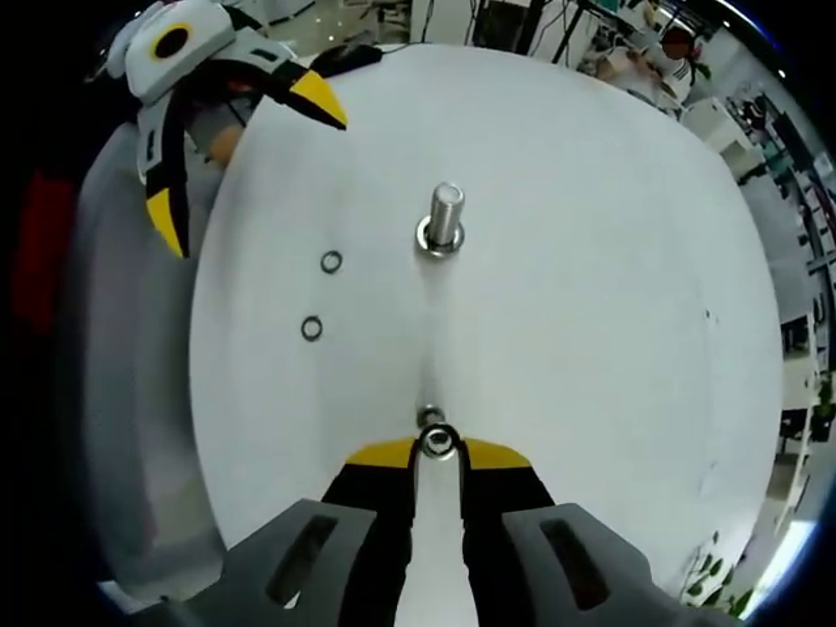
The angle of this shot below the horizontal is 78 deg.
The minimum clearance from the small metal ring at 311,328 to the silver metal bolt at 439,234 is 9.1cm.
